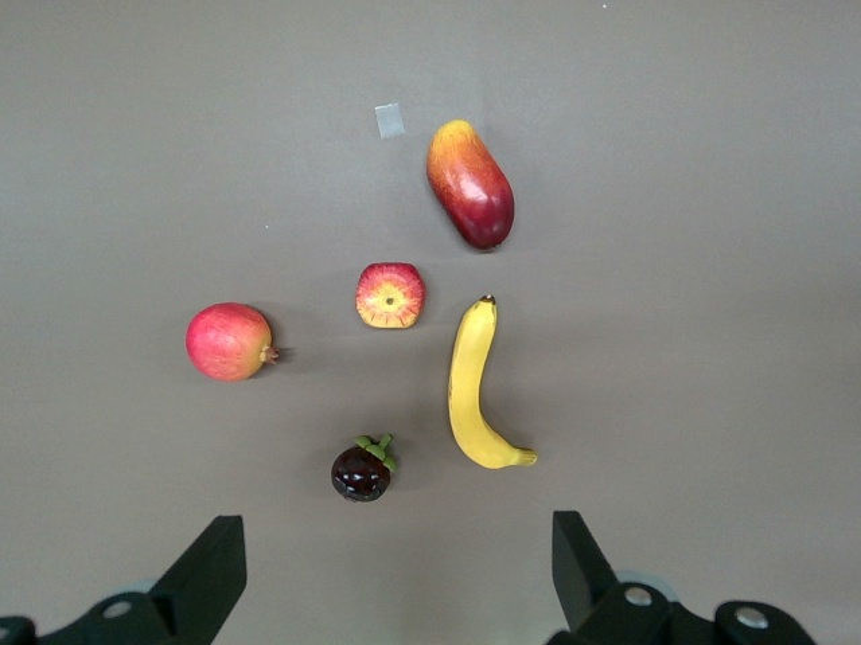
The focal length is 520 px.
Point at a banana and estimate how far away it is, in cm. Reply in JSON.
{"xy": [479, 442], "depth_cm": 53.9}
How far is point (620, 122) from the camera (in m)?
0.508
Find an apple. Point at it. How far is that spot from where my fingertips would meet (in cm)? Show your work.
Where the fingertips would meet: pixel (401, 525), depth: about 16.4 cm
Apple: pixel (390, 289), depth: about 48.0 cm
Ahead = object depth - fingertip depth = 48.0 - 16.4 = 31.6 cm
Right of the fingertips: about -3.0 cm
Down from the fingertips: about -9.8 cm
Distance = sqrt(ahead^2 + right^2 + down^2) = sqrt(31.6^2 + (-3.0)^2 + (-9.8)^2) = 33.2 cm
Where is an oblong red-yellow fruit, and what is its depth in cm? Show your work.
Location: (467, 180)
Edge pixels: (436, 134), (505, 237)
Size in the image = sqrt((505 - 436)^2 + (237 - 134)^2) = 124 px
Real size: about 11.3 cm
Depth = focal length * real size / size in the image = 520 * 11.3 / 124 = 47.4 cm
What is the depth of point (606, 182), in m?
0.520
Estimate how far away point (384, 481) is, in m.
0.539
